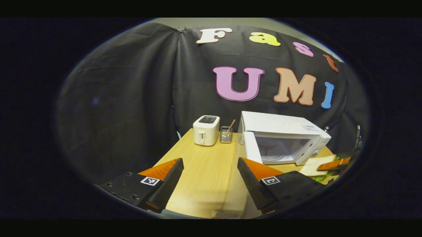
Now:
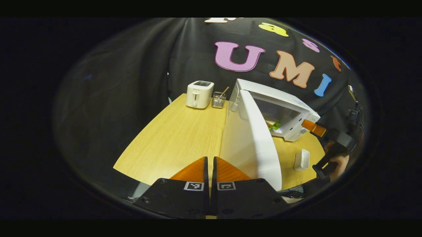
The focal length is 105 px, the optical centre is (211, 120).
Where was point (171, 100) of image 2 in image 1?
[180, 136]
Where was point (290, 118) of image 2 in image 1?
[301, 144]
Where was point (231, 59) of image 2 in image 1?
[233, 87]
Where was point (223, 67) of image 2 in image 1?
[226, 97]
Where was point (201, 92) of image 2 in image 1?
[207, 131]
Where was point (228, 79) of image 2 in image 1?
[233, 111]
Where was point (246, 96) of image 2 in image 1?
[249, 138]
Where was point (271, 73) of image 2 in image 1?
[275, 98]
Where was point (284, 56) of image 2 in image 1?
[284, 73]
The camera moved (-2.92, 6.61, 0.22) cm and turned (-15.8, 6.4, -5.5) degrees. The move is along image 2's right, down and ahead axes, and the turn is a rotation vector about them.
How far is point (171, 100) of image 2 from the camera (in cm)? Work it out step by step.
Match in image 1: (180, 136)
Lens distortion: small
Corrected for the turn = (180, 136) rotated by (15.8, -6.4, 5.5) degrees = (167, 103)
Disparity in x = 167 - 171 = -4 px, too small to triangulate
Depth ~ 85.1 cm
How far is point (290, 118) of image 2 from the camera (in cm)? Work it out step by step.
Match in image 1: (301, 144)
Lens distortion: too large to triangulate
Depth ~ 42.7 cm
